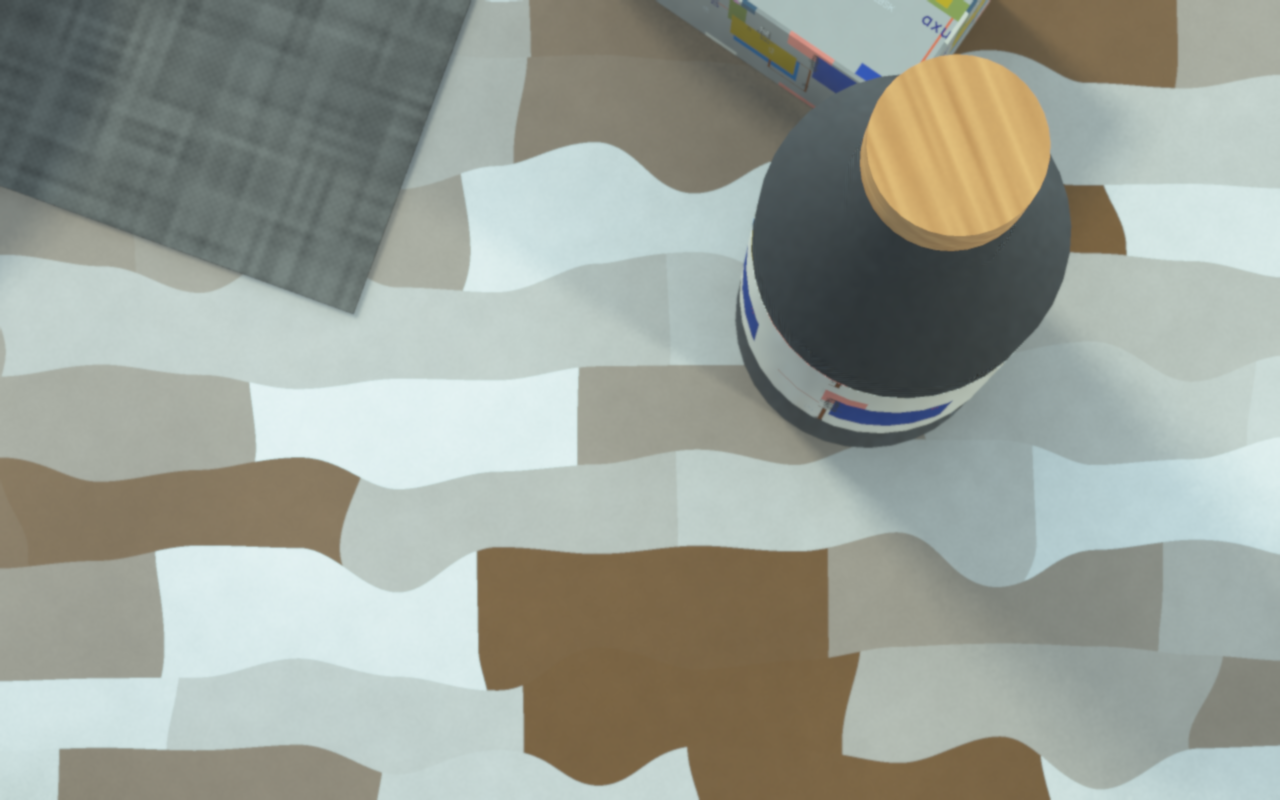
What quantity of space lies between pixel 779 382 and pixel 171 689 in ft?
0.524

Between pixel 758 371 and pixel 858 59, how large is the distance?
0.241 feet

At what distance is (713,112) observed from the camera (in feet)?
2.615

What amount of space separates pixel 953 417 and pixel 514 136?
0.120m

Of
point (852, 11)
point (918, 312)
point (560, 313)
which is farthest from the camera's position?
point (560, 313)

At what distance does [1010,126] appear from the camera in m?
0.563

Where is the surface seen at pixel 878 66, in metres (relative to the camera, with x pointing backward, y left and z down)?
(-0.739, -0.051, -0.071)

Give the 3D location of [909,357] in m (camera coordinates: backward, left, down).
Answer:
(-0.641, -0.050, -0.008)

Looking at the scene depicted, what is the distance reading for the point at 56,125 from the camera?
2.607 ft

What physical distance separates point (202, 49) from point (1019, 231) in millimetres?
251

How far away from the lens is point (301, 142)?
79.4cm

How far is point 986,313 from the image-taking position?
24.84 inches

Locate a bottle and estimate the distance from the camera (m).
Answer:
(901,251), 0.592 m

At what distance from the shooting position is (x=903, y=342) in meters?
0.635

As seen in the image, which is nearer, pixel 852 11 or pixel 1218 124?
pixel 852 11

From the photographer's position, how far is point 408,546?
0.787 meters

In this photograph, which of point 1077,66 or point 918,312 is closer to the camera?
point 918,312

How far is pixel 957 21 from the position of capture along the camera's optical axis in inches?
29.11
